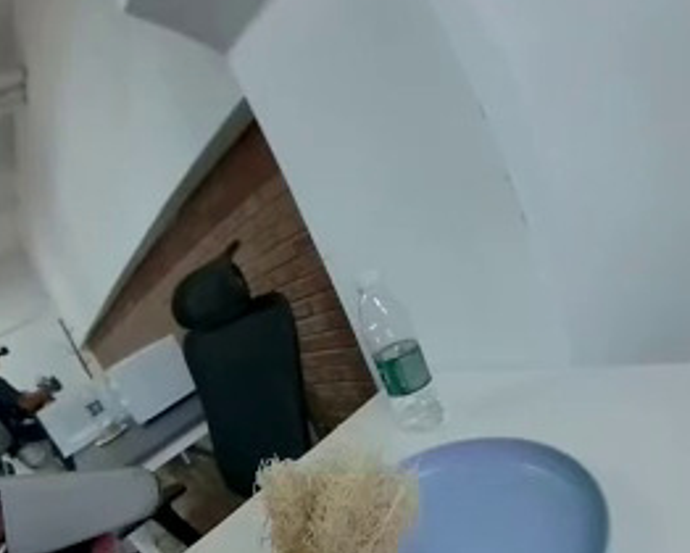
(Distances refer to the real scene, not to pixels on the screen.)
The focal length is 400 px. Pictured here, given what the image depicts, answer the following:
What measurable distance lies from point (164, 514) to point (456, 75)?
44.75 inches

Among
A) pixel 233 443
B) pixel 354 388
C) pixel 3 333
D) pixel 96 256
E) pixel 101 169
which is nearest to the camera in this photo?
pixel 233 443

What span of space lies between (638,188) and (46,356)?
497.5cm

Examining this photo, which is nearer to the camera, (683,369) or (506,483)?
(506,483)

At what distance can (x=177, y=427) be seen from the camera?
1.150 metres

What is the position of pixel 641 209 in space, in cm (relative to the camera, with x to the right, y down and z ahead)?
(43.6, -12.0, 53.7)

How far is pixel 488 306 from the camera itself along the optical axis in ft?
1.874

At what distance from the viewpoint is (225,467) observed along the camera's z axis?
3.235 feet

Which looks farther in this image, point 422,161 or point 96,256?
point 96,256

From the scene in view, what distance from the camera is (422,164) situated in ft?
1.870

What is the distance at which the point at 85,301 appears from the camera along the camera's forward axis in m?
2.672

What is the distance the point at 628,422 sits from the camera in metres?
0.341

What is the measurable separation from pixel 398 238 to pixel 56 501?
0.580 metres

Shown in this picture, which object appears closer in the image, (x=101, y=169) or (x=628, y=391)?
(x=628, y=391)

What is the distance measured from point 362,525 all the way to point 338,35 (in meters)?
0.645

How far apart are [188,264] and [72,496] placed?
62.63 inches

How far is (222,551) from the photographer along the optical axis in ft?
1.278

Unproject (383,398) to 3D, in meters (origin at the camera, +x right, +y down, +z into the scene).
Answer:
(0.068, 0.207, 0.657)

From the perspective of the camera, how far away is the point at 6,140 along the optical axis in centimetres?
252.2

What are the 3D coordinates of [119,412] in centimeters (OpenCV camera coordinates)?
(-91.2, 50.8, 138.9)

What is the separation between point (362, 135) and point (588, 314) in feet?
1.453

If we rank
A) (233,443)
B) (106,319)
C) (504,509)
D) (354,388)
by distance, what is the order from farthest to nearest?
1. (106,319)
2. (354,388)
3. (233,443)
4. (504,509)

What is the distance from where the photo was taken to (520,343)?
55.0 centimetres
